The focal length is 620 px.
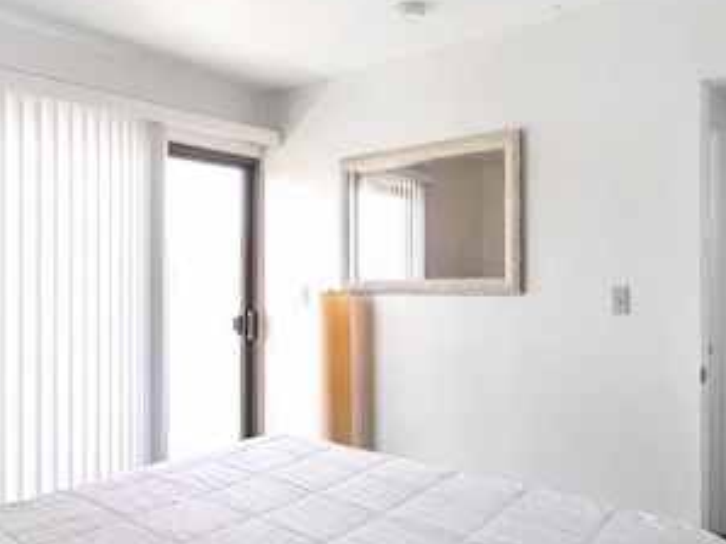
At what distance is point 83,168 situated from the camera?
9.78 feet

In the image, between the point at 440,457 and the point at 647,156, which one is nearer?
the point at 647,156

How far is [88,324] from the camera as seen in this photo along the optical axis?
300 cm

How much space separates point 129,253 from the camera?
3182mm

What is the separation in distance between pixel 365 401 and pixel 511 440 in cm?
86

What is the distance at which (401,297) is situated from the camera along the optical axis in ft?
11.5

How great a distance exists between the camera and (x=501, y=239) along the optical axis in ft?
10.3

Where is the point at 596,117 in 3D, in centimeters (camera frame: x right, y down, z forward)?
(102, -68, 291)

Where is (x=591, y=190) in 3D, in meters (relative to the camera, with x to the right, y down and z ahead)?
(1.01, -0.36, 2.92)

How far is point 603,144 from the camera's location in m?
2.89

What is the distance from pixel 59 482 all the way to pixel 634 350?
2.70 meters

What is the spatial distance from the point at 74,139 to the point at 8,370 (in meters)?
1.14

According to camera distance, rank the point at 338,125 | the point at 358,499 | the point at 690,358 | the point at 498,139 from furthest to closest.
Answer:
1. the point at 338,125
2. the point at 498,139
3. the point at 690,358
4. the point at 358,499

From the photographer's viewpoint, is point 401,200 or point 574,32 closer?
point 574,32

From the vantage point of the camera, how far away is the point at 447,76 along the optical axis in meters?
3.33

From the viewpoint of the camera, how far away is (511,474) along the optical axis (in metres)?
3.11

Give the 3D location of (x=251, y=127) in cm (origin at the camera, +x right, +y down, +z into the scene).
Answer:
(-70, -89, 381)

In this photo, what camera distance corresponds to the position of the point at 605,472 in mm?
2848

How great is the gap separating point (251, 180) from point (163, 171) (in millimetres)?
836

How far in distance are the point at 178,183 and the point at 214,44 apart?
85 cm

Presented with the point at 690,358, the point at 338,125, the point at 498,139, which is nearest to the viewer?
the point at 690,358

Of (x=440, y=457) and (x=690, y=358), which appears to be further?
(x=440, y=457)

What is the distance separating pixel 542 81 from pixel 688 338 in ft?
4.32
